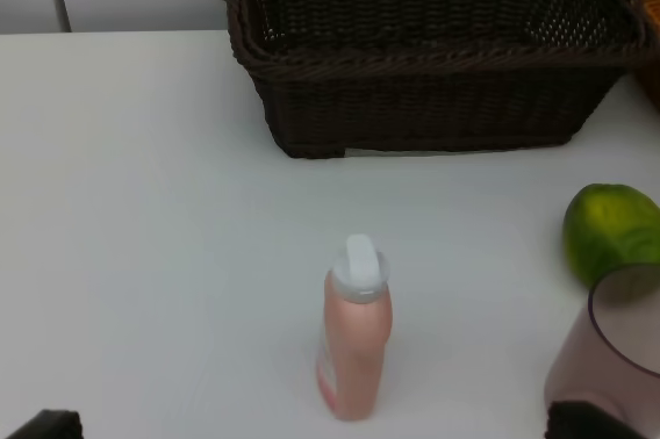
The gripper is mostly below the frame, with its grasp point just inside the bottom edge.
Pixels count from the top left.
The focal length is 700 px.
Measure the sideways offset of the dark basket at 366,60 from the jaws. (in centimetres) About 4.5 cm to the right, I think.
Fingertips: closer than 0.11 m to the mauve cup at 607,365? no
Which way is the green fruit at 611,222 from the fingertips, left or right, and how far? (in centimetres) My estimate is 19.3 cm to the right.
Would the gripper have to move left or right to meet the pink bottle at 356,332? Going by the photo, right.
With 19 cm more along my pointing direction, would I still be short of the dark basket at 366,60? yes
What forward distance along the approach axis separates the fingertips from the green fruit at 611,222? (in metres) Something like 0.306 m.
